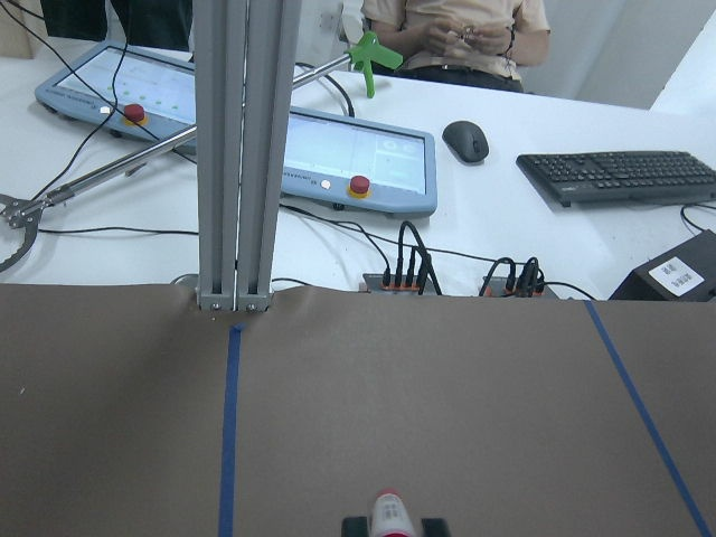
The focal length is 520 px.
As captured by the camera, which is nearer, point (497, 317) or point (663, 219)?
point (497, 317)

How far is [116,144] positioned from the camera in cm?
79.8

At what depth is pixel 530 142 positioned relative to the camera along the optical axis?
1.052 m

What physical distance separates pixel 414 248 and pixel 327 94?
0.513 m

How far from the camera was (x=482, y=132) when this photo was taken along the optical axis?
96.7cm

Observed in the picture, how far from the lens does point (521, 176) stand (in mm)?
961

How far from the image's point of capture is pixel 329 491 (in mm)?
403

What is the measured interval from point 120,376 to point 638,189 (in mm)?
912

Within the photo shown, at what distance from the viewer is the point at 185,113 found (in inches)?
33.12

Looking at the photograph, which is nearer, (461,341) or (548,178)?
(461,341)

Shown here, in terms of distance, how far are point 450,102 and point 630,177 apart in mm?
387

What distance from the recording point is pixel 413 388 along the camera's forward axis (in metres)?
0.482

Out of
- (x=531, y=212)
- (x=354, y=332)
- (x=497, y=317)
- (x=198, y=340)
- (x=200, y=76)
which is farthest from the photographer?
(x=531, y=212)

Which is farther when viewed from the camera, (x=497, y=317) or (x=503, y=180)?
(x=503, y=180)

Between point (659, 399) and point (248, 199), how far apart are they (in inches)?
17.88

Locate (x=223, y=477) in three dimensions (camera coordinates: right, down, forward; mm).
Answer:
(-103, 157, 395)

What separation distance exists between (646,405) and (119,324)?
1.692ft

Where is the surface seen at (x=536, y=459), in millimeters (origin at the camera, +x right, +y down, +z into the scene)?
(157, 166, 457)

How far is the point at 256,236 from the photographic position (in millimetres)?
438

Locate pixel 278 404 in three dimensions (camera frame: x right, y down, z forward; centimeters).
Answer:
(-6.9, 11.5, 44.5)

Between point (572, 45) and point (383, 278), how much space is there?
1988mm

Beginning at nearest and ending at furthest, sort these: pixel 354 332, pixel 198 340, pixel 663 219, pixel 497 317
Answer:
1. pixel 198 340
2. pixel 354 332
3. pixel 497 317
4. pixel 663 219

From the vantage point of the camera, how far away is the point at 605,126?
3.839 feet
